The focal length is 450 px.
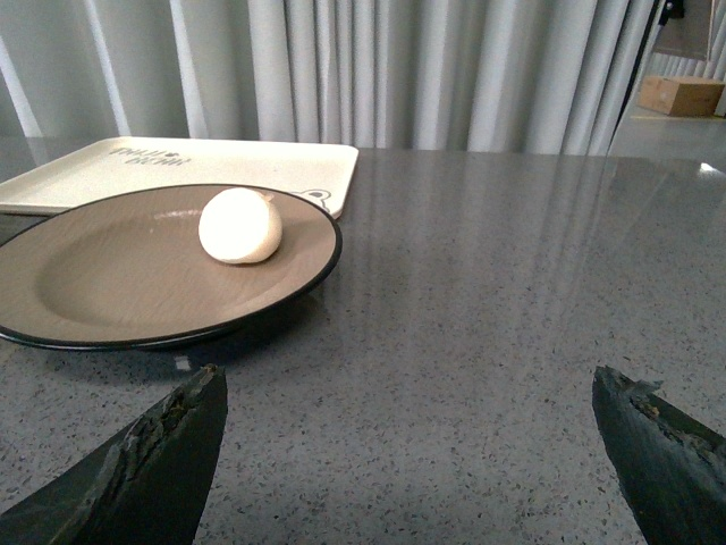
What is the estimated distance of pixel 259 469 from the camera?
21.1cm

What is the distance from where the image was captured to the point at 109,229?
0.35m

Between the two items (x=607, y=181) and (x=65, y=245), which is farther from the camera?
(x=607, y=181)

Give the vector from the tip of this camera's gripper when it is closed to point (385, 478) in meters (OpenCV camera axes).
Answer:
(0.002, 0.070, 0.107)

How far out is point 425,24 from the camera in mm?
636

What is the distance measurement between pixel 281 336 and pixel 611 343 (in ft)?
0.72

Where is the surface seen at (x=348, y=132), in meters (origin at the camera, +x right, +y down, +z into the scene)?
(-0.023, -0.232, 0.718)

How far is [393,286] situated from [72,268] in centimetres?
22.8

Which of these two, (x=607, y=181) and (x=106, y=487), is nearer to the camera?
(x=106, y=487)

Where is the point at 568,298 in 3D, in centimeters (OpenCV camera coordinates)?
(15.8, 1.5, 34.6)

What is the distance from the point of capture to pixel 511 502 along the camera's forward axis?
199 mm

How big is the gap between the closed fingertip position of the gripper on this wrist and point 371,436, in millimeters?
140

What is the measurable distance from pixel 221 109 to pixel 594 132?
1.911 ft

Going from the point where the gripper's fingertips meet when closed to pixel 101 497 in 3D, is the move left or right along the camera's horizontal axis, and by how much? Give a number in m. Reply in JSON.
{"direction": "left", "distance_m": 0.044}

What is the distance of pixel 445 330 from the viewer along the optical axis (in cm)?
30.6

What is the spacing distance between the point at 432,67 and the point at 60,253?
0.55 m

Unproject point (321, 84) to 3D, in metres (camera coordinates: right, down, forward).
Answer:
(-0.062, -0.288, 0.670)

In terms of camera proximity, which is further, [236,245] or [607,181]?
[607,181]

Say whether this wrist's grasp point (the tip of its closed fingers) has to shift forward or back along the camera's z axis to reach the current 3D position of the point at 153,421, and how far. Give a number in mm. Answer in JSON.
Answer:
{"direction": "back", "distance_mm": 23}

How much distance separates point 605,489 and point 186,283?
275mm

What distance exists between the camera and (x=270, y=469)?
0.21 metres

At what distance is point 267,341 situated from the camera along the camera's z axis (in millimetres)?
292

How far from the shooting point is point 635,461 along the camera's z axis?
86 mm

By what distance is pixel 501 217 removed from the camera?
0.48 metres

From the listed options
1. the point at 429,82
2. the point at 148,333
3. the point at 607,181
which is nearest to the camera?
the point at 148,333

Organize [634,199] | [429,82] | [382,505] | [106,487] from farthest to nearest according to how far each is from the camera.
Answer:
[429,82], [634,199], [382,505], [106,487]

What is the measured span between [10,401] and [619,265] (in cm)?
45.2
